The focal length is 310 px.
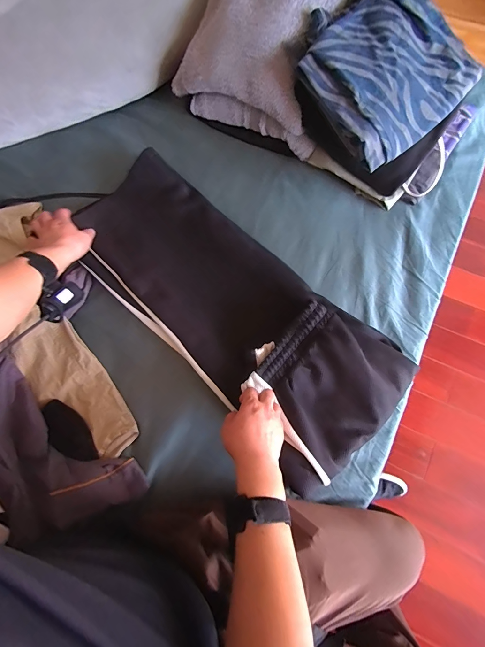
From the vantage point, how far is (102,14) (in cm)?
57.9

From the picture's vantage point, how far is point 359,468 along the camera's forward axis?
0.518 meters

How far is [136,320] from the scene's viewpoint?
58.6 cm

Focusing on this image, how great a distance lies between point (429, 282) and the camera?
0.601 m

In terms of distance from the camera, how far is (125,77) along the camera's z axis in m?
0.651

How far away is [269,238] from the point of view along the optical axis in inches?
23.89

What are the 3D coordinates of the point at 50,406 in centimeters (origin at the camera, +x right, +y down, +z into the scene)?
(-32.8, 14.3, 52.6)

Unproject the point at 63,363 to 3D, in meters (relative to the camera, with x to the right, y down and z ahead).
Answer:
(-0.321, 0.071, 0.549)

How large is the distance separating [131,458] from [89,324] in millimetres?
259

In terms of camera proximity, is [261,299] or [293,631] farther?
[261,299]

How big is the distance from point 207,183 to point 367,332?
0.430 m

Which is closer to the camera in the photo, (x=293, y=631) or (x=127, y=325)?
(x=293, y=631)

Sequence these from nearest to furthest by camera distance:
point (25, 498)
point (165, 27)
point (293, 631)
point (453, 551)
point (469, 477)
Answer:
point (293, 631) → point (25, 498) → point (165, 27) → point (453, 551) → point (469, 477)

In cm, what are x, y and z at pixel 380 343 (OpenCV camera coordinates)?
(23.2, 3.4, 51.6)

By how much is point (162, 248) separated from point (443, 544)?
1.043 m

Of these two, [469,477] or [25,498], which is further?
[469,477]

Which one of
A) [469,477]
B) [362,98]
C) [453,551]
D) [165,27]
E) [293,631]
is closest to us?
[293,631]

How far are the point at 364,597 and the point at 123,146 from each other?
0.917 meters

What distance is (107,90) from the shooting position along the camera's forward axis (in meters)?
0.657

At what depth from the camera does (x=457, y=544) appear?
32.19 inches

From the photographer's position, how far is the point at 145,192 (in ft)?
2.029

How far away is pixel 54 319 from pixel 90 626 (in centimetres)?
37.6

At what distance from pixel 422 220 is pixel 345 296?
0.796ft
